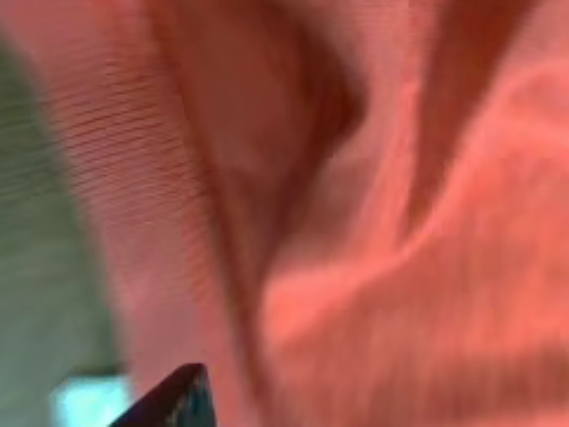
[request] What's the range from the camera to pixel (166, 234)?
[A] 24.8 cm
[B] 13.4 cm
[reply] [B]
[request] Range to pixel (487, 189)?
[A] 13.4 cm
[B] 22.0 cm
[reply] [A]
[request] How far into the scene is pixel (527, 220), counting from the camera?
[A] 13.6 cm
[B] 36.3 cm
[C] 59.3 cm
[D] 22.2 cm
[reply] [A]
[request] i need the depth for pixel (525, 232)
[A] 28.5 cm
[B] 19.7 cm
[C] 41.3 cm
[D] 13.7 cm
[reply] [D]
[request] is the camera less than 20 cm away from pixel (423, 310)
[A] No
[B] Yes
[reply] [B]
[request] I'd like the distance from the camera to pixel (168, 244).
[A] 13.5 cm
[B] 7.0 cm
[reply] [A]
